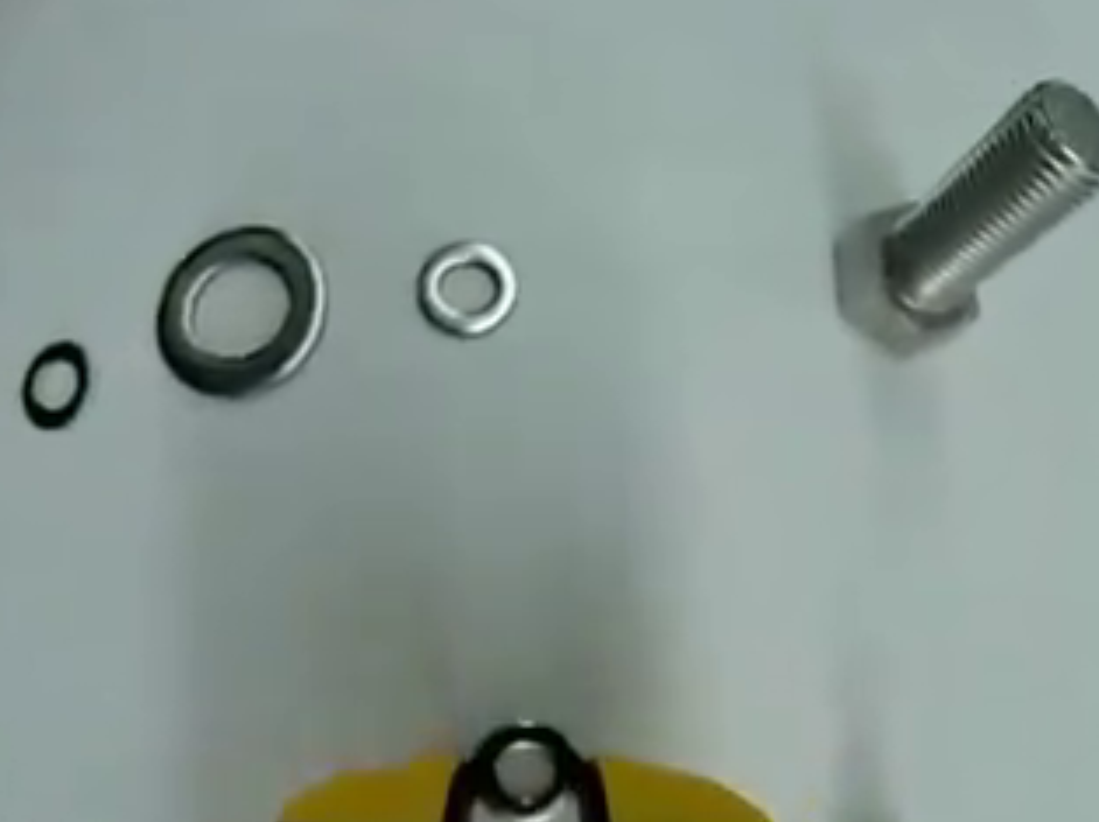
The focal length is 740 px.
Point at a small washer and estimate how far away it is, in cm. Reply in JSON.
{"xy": [470, 253], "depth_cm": 14.3}
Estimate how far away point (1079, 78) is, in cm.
15.9
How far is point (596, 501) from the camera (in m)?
0.133
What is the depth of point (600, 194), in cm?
14.6
